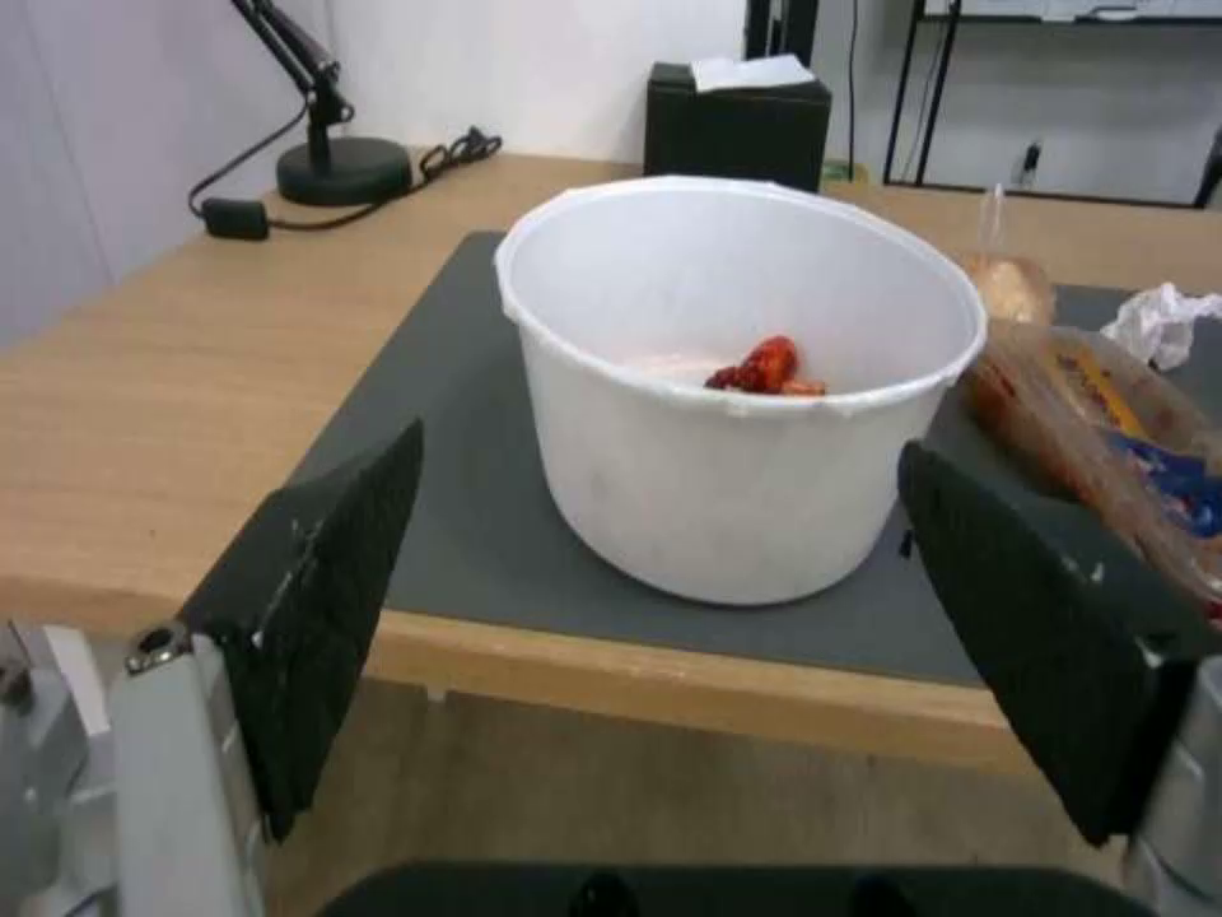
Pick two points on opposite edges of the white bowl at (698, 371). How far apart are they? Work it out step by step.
True size ~ 22.3 cm
Opposite edges: (599, 554), (797, 192)
Apparent size = sqrt((797 - 599)**2 + (554 - 192)**2) = 413 px
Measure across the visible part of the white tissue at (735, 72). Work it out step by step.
True size ~ 12.6 cm
Opposite edges: (694, 76), (804, 67)
Apparent size = sqrt((804 - 694)**2 + (76 - 67)**2) = 110 px
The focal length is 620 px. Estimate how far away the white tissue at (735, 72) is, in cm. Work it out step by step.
Distance = focal length * true size / apparent size = 620 * 12.6 / 110 = 71.0 cm
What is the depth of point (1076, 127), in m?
2.77
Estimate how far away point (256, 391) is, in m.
0.41
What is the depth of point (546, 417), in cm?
28.9
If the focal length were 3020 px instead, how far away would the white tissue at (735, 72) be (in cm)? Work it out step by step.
Distance = focal length * true size / apparent size = 3020 * 12.6 / 110 = 345.9 cm
